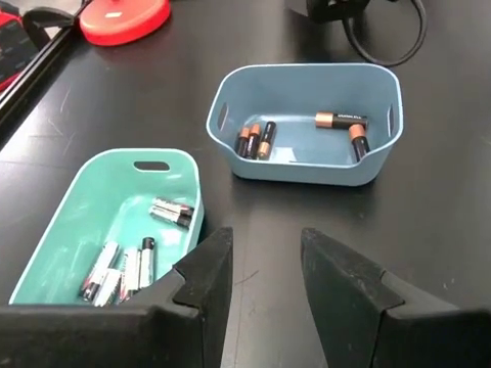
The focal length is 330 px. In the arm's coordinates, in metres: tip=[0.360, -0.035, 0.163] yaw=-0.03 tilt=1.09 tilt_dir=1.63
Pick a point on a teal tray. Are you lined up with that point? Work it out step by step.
Teal tray: at (112, 240)
Where the gripper would land if lowered straight down: (289, 366)
Offset right in the image ≈ -0.147 m
Offset up in the image ≈ 0.104 m
Image right, in the arm's axes = (cos(yaw), sin(yaw)) = (cos(-0.03), sin(-0.03)) = (1.000, -0.030)
Image up, in the arm's axes = (-sin(yaw), cos(yaw)) = (0.030, 1.000)
Move = offset right * image right + offset up * image up = -0.147 * (1.000, -0.030) + 0.104 * (0.030, 1.000) = (-0.144, 0.108) m
New position = tip + move = (0.360, -0.035) + (-0.144, 0.108) = (0.216, 0.073) m
Length of the move = sqrt((-0.144)^2 + 0.108^2) = 0.180 m
Lined up (within 0.02 m)? 0.180 >= 0.02, so no
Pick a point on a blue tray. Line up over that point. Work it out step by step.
Blue tray: at (309, 122)
Where the gripper would land if lowered straight down: (289, 366)
Offset right in the image ≈ 0.043 m
Offset up in the image ≈ 0.219 m
Image right, in the arm's axes = (cos(yaw), sin(yaw)) = (cos(-0.03), sin(-0.03)) = (1.000, -0.030)
Image up, in the arm's axes = (-sin(yaw), cos(yaw)) = (0.030, 1.000)
Move = offset right * image right + offset up * image up = 0.043 * (1.000, -0.030) + 0.219 * (0.030, 1.000) = (0.050, 0.218) m
New position = tip + move = (0.360, -0.035) + (0.050, 0.218) = (0.410, 0.183) m
Length of the move = sqrt(0.050^2 + 0.218^2) = 0.224 m
Lined up already (within 0.02 m)? 0.224 >= 0.02, so no
